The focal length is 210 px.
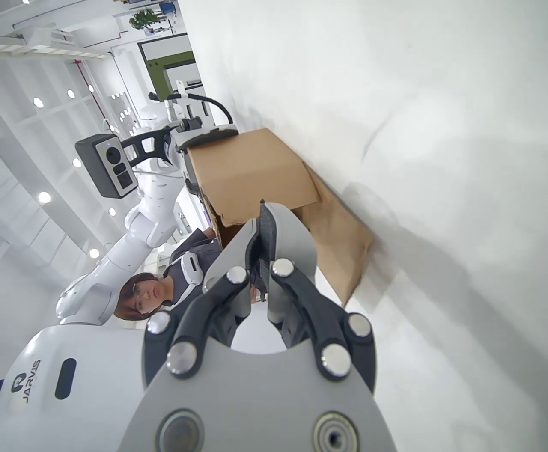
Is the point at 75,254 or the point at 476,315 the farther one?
the point at 75,254

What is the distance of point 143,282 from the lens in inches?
33.46

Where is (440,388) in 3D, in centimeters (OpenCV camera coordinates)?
(8.5, 8.6, 8.7)

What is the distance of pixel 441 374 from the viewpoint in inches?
3.32

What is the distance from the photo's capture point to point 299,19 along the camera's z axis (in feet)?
0.31

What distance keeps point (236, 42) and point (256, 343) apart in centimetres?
50.7

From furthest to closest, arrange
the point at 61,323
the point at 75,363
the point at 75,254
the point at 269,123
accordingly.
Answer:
1. the point at 75,254
2. the point at 61,323
3. the point at 75,363
4. the point at 269,123

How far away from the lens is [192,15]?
358 mm

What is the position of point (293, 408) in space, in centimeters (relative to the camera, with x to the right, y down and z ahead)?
(0.6, 4.7, 4.5)

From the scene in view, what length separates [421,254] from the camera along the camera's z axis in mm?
76

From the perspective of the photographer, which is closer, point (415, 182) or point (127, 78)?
point (415, 182)

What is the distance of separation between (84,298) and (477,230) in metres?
0.72

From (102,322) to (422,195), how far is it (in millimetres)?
735

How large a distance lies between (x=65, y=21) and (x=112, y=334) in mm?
6767

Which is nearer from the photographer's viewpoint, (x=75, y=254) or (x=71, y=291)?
(x=71, y=291)

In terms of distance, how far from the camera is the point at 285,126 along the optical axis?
161mm

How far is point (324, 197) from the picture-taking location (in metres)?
0.14

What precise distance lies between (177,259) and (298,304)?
103.1 centimetres

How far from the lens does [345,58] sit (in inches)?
3.06

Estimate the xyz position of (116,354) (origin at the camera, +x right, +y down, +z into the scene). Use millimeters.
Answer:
(-299, 281, 377)

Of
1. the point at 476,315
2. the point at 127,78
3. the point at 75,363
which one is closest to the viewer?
the point at 476,315

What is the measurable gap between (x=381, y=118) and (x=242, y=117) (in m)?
0.25

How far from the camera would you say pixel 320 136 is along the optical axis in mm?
118
